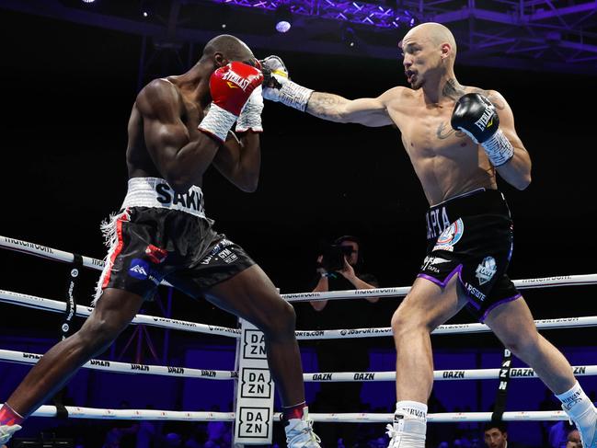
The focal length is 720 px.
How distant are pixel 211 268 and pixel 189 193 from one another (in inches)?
11.7

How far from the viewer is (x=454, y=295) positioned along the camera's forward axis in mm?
2559

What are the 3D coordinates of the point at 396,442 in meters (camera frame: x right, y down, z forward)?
(0.30, 0.67, 2.22)

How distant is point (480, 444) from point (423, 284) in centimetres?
455

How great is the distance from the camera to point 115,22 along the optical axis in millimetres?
9452

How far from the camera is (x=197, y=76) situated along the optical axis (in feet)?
9.24

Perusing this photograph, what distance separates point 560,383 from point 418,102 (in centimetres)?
124

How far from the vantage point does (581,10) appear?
30.2 feet

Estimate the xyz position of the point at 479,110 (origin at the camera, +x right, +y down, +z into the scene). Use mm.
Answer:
(615, -384, 2446)

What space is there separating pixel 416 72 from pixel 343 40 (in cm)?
692

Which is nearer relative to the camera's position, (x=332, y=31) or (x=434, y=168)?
(x=434, y=168)

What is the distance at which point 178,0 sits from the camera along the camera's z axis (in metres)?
8.78

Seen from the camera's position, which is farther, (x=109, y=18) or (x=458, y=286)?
(x=109, y=18)

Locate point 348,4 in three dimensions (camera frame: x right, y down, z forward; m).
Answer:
(0.63, -2.78, 9.11)

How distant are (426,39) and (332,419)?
6.23ft

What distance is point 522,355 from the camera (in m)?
2.76

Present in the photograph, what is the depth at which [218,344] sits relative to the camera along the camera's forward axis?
35.1ft

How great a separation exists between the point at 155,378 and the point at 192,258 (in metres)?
8.19

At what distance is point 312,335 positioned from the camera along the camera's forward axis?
12.8ft

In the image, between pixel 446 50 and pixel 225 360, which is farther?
pixel 225 360

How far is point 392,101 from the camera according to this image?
9.88 feet
